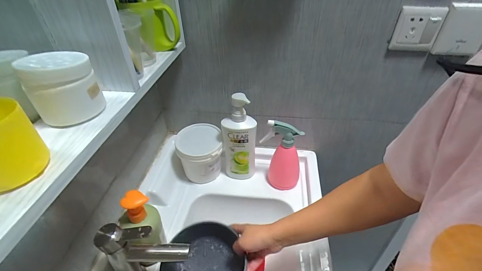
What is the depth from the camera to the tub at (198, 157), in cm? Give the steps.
Edges: (198, 123), (198, 184)
Real span across the view ≈ 16.9 cm
Span in pixels = 184 − 123 = 61 px
Focal length ≈ 250 px
Depth = focal length × real span / span in pixels = 250 × 16.9 / 61 = 69.3 cm
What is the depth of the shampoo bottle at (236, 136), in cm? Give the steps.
Edges: (239, 92), (239, 179)
Real span across the view ≈ 22.3 cm
Span in pixels = 179 − 92 = 87 px
Depth = focal length × real span / span in pixels = 250 × 22.3 / 87 = 64.1 cm
